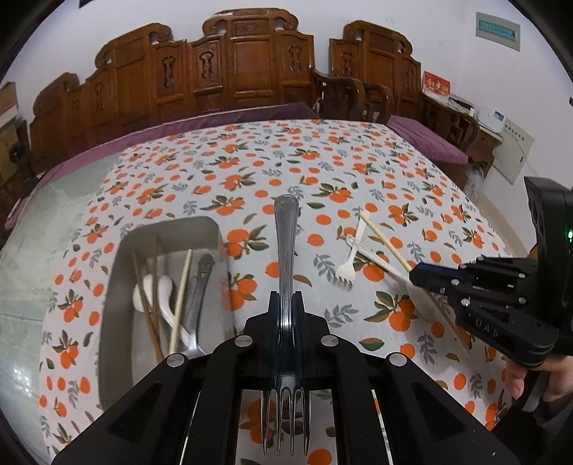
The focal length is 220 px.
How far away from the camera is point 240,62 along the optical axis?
872 millimetres

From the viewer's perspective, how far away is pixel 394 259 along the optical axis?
0.861 feet

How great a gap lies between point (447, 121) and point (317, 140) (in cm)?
114.7

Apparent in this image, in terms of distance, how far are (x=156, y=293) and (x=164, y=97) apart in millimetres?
1230

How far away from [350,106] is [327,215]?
2.094 ft

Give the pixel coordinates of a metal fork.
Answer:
[285,250]

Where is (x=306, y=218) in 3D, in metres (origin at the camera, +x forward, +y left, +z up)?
(0.305, -0.029, 0.035)

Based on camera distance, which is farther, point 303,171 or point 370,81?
point 370,81

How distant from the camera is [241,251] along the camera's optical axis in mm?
265

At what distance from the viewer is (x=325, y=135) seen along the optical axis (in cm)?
51.1

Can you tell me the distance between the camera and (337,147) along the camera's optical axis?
464 millimetres

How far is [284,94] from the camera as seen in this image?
1.026m

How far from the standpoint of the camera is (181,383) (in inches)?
2.18

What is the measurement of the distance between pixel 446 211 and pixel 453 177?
2.882 feet

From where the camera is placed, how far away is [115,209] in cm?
31.4

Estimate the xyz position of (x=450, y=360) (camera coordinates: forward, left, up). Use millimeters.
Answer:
(171, -186, -132)

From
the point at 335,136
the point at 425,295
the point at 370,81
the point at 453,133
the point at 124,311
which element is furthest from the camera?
the point at 370,81

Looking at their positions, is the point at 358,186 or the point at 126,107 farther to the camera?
the point at 126,107
